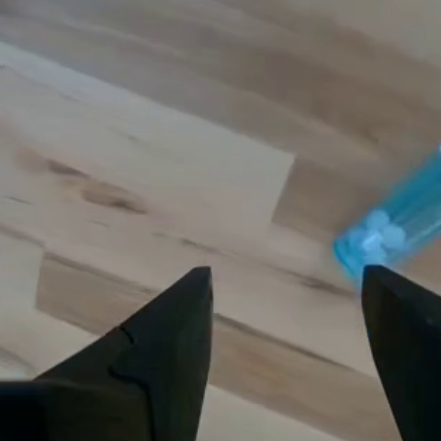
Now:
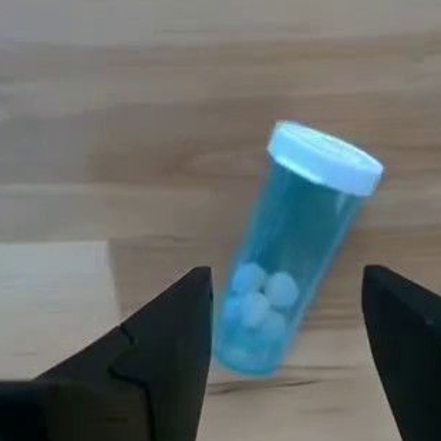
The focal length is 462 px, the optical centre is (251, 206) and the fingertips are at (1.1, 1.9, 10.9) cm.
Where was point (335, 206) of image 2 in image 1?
out of view
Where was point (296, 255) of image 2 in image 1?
[415, 221]
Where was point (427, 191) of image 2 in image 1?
out of view
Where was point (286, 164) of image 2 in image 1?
out of view
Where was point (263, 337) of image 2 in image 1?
[369, 263]
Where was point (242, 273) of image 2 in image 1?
[374, 215]
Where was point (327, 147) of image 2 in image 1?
out of view
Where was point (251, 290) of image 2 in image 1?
[374, 228]
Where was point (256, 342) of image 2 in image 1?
[365, 260]
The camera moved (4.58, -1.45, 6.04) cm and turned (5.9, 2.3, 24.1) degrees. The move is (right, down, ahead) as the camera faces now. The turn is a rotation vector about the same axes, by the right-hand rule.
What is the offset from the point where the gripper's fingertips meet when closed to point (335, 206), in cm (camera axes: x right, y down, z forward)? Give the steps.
Match in image 1: out of view, so can't triangulate
Depth by eye ~ 11.8 cm
Right of the camera = (x - centre x) * depth / focal length = (335 - 251) * 11.8 / 462 = 2.1 cm
Down from the camera = (y - centre y) * depth / focal length = (206 - 206) * 11.8 / 462 = 0.0 cm
From the fingertips = (right, down, depth) - fingertips = (2.1, 0.0, 11.8) - (1.1, 1.9, 10.9) = (1.0, -1.9, 0.9) cm
If I closed now, would that point be between the fingertips? maybe
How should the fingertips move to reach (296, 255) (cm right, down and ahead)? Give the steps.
Match in image 1: (415, 221)
Lens distortion: small
Without the rotation = (415, 221) rotated by (-5.9, -2.3, -24.1) degrees = (397, 203)
Disparity in x = 397 - 296 = 101 px
Pixels from centre = 397 - 251 = 146 px
Depth = (focal length * move right - pixels from centre * move ahead) / disparity = (462 * 4.58 - 146 * 6.04) / 101 = (2115.96 - 881.84) / 101 = 1234.12 / 101 = 12.2 cm
Right of the camera = (x - centre x) * depth / focal length = (296 - 251) * 12.2 / 462 = 1.2 cm
Down from the camera = (y - centre y) * depth / focal length = (255 - 206) * 12.2 / 462 = 1.3 cm
From the fingertips = (right, down, depth) - fingertips = (1.2, 1.3, 12.2) - (1.1, 1.9, 10.9) = (0.1, -0.6, 1.3) cm
If I closed now, would that point be between the fingertips? maybe
